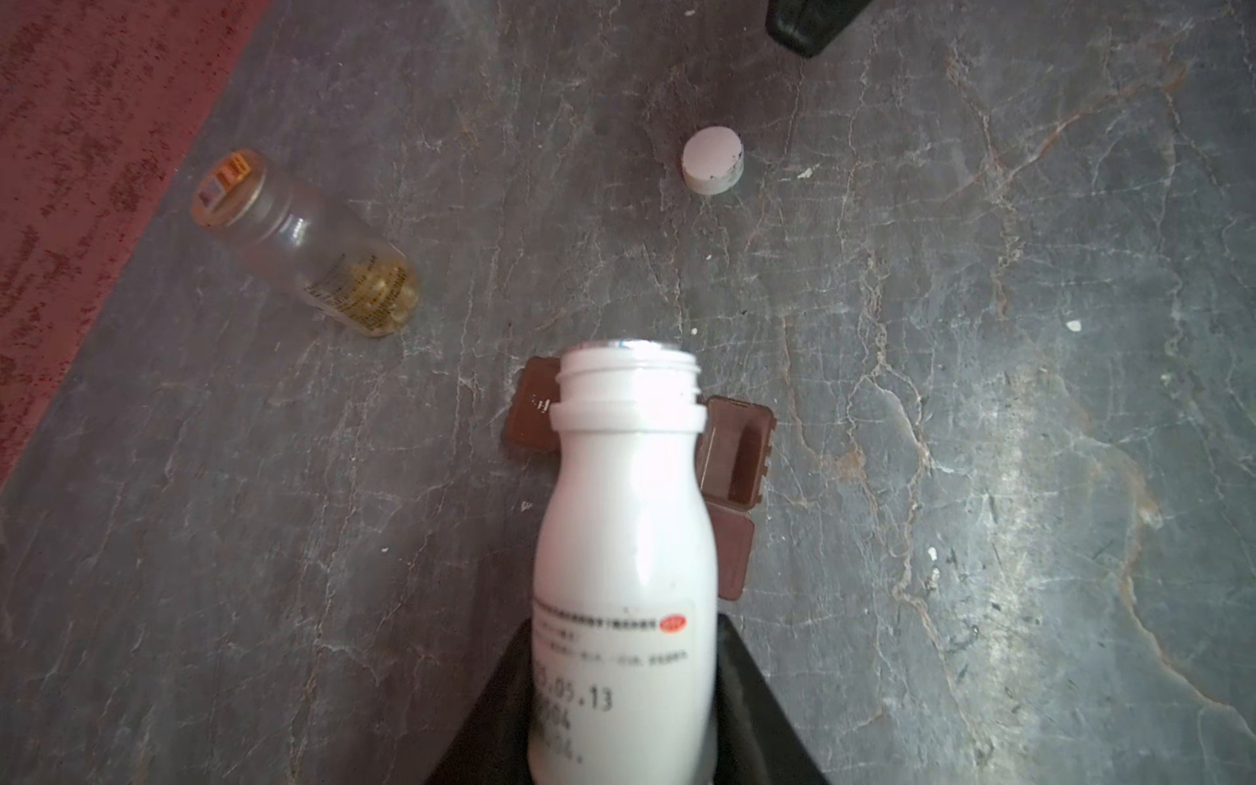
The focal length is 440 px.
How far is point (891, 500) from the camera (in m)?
0.173
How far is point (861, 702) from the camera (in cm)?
15.8
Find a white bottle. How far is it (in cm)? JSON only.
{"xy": [625, 549], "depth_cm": 7.0}
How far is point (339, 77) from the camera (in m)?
0.362
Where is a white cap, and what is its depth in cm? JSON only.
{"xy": [713, 159], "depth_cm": 22.7}
